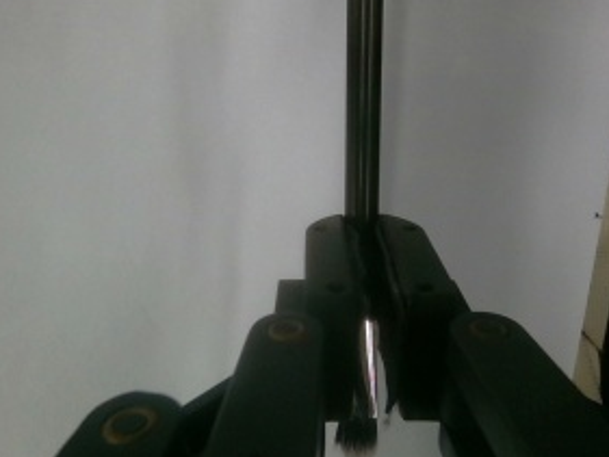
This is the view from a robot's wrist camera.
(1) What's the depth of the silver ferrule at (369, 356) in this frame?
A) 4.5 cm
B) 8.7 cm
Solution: B
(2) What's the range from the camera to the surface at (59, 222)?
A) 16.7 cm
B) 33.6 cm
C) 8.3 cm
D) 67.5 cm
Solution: A
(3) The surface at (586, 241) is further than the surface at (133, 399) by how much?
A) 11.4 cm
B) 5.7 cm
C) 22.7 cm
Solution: A
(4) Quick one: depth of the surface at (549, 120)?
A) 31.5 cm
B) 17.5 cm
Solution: B
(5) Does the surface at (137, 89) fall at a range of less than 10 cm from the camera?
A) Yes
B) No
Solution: B
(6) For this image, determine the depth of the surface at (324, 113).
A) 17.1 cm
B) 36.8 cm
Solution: A
